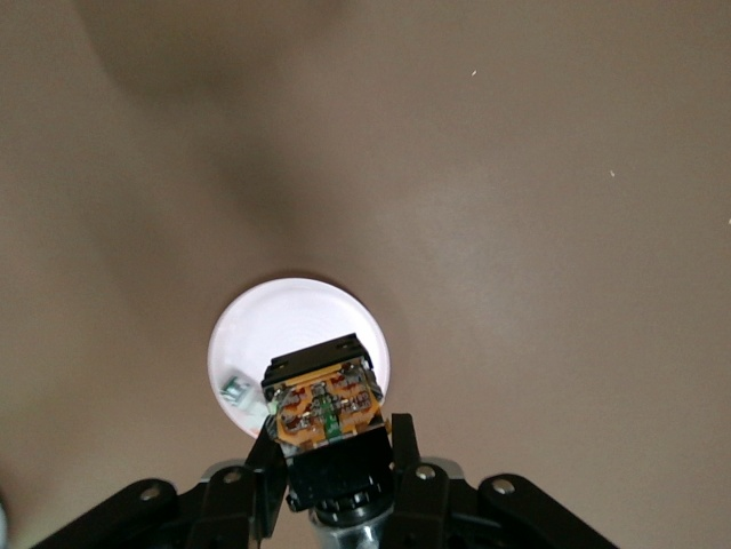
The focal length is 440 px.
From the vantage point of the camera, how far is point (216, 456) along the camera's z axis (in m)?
0.489

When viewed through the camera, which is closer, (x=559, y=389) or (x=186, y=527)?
(x=186, y=527)

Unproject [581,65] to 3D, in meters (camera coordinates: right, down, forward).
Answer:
(0.204, -0.200, 0.417)

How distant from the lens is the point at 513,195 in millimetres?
438

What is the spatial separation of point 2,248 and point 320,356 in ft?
1.586

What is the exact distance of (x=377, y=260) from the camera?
45.1 centimetres

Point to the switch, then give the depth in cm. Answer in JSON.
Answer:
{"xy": [326, 405], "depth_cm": 14.0}

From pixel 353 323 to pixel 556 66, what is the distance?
31.8 cm

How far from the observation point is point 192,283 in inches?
18.13

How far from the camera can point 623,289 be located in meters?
0.449

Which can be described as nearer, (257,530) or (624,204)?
(257,530)

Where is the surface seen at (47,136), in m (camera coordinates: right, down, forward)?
(-0.323, -0.141, 0.441)

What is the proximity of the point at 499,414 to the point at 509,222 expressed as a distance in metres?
0.204

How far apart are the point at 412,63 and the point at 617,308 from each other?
1.050 ft

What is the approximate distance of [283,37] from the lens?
0.421 m

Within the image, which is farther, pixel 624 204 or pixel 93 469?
pixel 93 469

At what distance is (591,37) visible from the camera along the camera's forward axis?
41.3cm

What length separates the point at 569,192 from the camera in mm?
436
